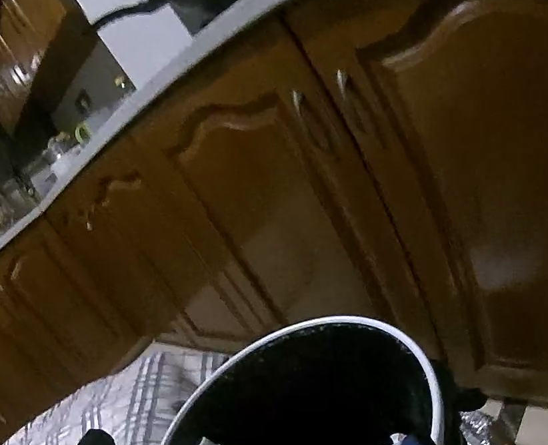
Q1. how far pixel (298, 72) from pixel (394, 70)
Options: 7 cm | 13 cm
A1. 13 cm

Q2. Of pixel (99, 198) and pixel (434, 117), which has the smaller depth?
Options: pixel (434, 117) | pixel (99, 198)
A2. pixel (434, 117)

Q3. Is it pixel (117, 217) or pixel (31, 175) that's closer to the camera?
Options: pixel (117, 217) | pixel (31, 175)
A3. pixel (117, 217)

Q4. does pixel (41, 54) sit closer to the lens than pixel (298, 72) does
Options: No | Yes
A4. No

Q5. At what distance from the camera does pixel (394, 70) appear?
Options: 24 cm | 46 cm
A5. 46 cm

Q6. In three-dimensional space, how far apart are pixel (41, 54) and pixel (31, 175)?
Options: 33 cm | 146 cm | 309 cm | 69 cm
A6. 69 cm

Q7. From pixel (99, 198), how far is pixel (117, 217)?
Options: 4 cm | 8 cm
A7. 8 cm

